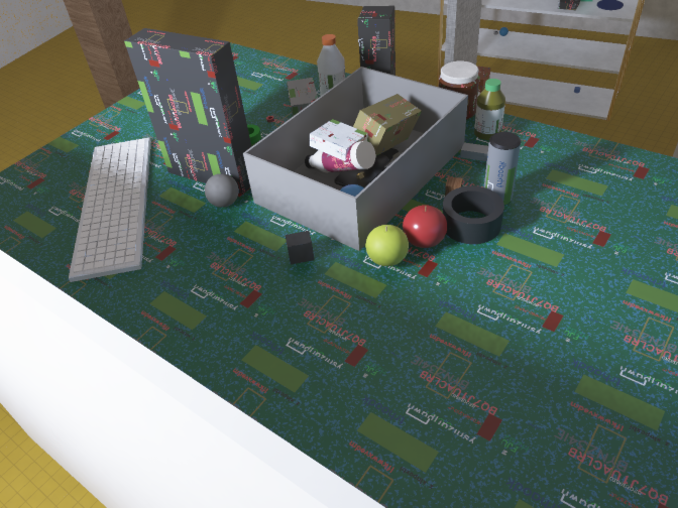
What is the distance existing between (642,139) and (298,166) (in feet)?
6.151

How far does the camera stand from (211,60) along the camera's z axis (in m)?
1.020

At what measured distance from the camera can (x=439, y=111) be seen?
4.142 ft

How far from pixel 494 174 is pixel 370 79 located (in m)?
0.398

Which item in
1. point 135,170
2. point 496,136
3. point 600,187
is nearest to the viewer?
point 496,136

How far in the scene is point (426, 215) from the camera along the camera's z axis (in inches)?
40.48

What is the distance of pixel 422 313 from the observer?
3.161 ft

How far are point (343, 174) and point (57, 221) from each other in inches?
23.44

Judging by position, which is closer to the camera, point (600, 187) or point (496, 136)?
point (496, 136)

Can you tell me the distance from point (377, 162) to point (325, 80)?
28.5 centimetres

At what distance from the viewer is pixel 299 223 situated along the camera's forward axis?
1.145 meters

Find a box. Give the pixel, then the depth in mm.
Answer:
(377,38), 1315 mm

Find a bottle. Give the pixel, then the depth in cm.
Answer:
[489,110], 124.3 cm

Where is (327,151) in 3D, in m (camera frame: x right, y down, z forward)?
(-0.022, -0.197, 1.156)

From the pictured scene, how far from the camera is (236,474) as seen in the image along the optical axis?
0.462 metres

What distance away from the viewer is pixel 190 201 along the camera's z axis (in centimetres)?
122.2

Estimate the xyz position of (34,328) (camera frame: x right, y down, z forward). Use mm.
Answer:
(-312, 76, 603)

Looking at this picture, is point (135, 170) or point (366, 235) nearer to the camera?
point (366, 235)

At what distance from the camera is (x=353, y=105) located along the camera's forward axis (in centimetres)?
135.1
